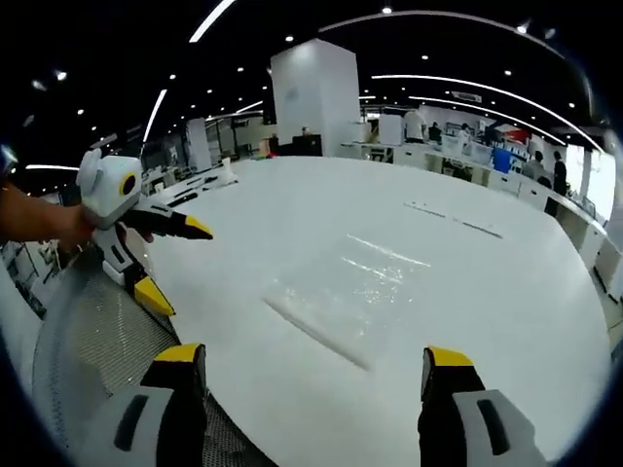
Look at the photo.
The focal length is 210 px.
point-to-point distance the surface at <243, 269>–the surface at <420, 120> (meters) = 4.13
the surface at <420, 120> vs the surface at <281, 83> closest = surface at <281, 83>
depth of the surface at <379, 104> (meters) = 4.59
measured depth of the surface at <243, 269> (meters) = 0.33
